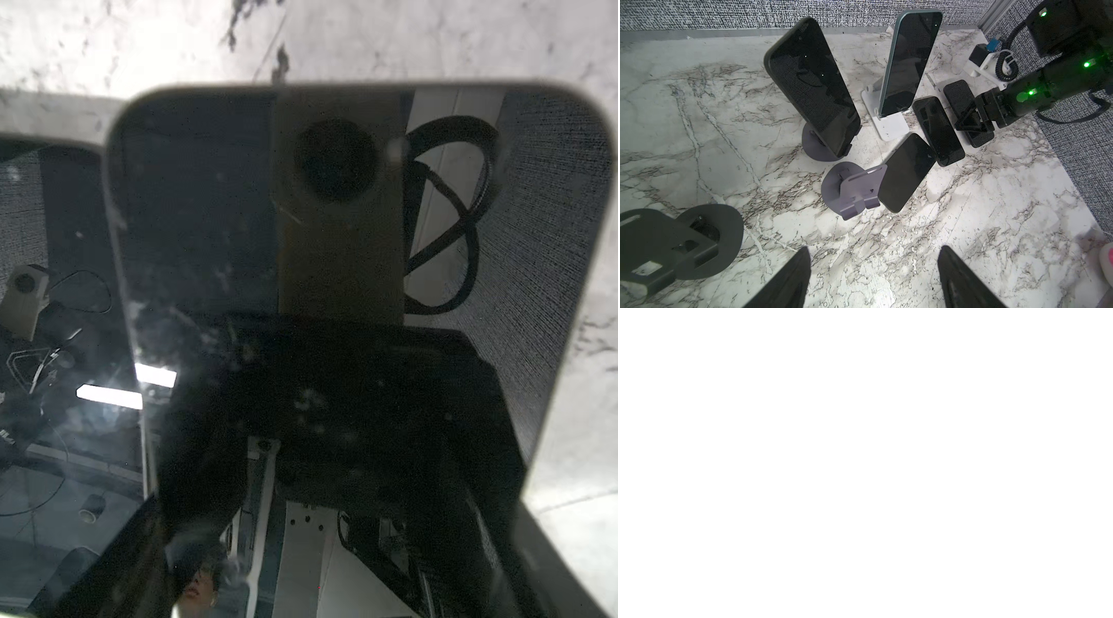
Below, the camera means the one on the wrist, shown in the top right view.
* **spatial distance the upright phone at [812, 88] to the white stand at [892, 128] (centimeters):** 19.2
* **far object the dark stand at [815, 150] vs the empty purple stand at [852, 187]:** dark stand
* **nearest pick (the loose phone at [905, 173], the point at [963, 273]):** point at [963, 273]
